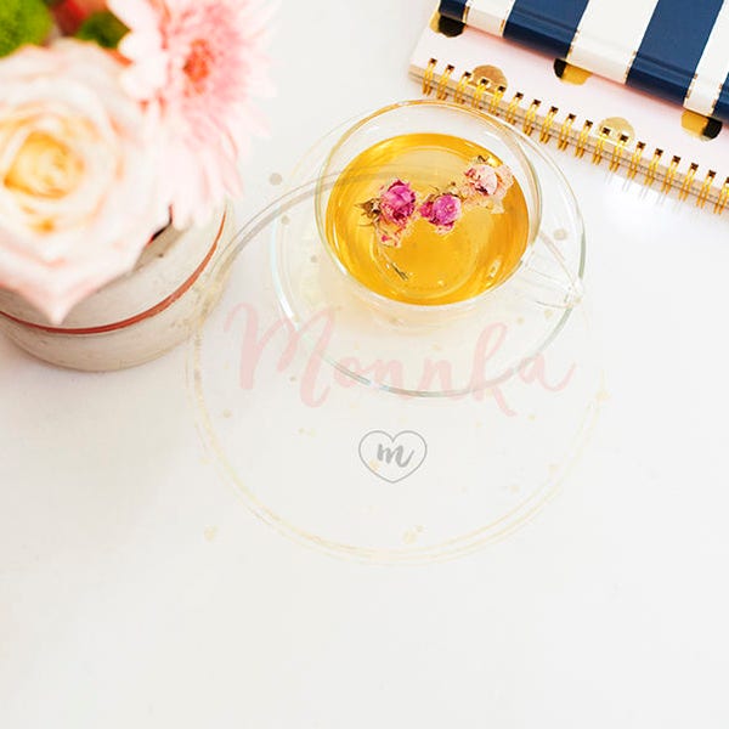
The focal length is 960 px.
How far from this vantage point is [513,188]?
2.01ft

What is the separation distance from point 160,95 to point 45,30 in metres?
0.06

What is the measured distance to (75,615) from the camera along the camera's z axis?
59 centimetres

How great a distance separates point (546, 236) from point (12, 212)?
0.41 meters

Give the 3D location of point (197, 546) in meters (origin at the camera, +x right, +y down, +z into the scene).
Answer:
(-0.10, 0.11, 0.60)

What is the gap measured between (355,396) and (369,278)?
8 centimetres

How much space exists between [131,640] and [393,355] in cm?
24

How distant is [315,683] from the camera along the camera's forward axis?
23.0 inches

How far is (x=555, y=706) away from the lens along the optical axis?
59 cm

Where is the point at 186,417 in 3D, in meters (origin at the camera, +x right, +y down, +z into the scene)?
(-0.11, 0.03, 0.61)

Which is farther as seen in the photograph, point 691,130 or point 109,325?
point 691,130

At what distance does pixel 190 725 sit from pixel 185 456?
0.16m

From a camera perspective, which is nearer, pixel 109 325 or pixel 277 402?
pixel 109 325

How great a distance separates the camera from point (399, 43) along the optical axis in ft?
2.22

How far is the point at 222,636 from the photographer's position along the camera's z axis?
0.59m

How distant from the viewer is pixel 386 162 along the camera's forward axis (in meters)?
0.63

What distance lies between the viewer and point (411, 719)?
58cm

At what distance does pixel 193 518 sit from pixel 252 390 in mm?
89

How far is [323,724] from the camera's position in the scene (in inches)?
22.8

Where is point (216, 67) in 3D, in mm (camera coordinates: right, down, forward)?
(-51, -102, 329)

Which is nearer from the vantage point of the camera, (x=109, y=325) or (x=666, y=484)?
(x=109, y=325)
